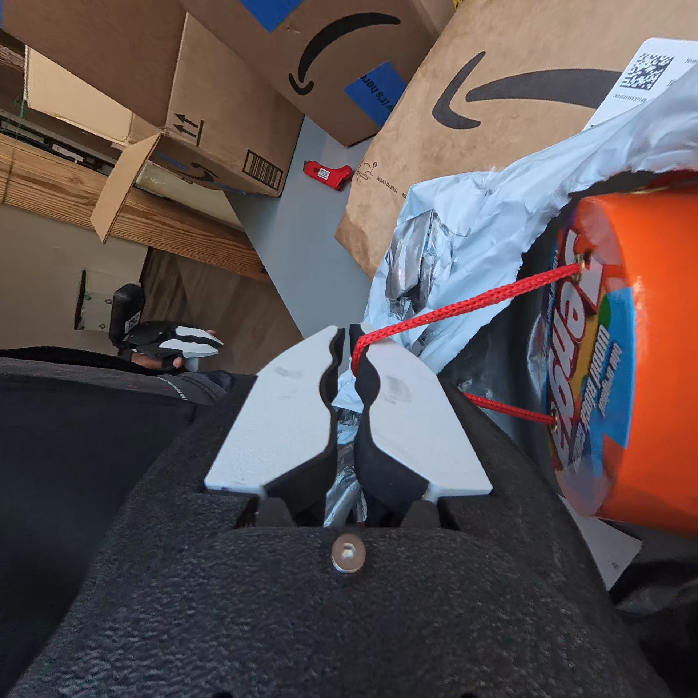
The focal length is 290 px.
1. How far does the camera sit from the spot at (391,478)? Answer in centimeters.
6.8 centimeters
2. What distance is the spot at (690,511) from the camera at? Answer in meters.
0.081 meters
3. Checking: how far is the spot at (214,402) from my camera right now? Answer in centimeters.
41.9 centimeters
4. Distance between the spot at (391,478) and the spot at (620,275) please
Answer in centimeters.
8.8 centimeters
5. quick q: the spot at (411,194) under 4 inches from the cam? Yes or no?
no
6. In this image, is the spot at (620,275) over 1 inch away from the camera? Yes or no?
yes
